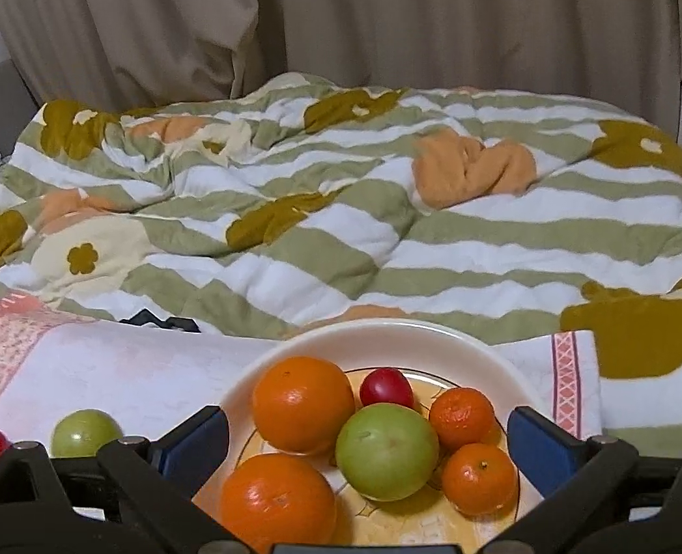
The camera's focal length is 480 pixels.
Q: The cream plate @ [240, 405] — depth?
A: 0.287 m
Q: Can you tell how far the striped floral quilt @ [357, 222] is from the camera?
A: 0.715 m
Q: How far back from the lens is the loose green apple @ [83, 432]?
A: 0.263 m
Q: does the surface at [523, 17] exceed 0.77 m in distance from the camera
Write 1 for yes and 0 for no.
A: 1
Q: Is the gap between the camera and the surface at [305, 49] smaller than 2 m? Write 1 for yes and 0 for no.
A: 1
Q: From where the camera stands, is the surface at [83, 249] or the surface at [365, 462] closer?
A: The surface at [365, 462]
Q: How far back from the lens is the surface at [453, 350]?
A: 0.287 m
